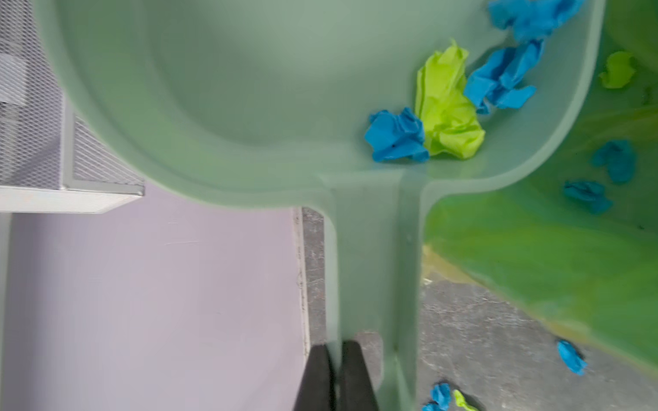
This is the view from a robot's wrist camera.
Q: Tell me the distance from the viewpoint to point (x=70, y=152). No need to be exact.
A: 232 mm.
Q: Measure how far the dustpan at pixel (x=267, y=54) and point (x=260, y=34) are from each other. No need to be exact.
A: 6 mm.
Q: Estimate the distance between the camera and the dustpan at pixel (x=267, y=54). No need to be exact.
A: 97 mm.
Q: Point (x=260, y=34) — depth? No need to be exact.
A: 95 mm.
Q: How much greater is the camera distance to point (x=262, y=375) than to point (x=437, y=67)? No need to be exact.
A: 417 mm.
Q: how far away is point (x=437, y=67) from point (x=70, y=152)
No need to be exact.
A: 278 mm.
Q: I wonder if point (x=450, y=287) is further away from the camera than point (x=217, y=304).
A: No.
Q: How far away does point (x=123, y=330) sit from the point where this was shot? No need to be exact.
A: 384 mm.
